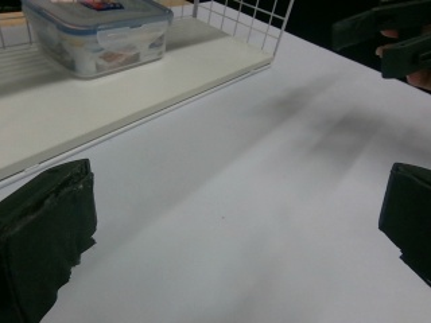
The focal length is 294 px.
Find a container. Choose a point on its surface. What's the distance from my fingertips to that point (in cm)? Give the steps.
Where the fingertips would meet: at (235, 181), depth ≈ 11.4 cm
Container: at (94, 33), depth ≈ 24.6 cm
Forward = object depth − fingertip depth = 24.6 − 11.4 = 13.2 cm
Right of the fingertips ≈ -10.7 cm
Down from the fingertips ≈ -11.6 cm
Total distance = √(forward² + right² + down²) = √(13.2² + (-10.7)² + (-11.6)²) = 20.6 cm
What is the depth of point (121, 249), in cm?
17.4
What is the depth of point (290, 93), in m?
0.37
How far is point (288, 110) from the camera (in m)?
0.33
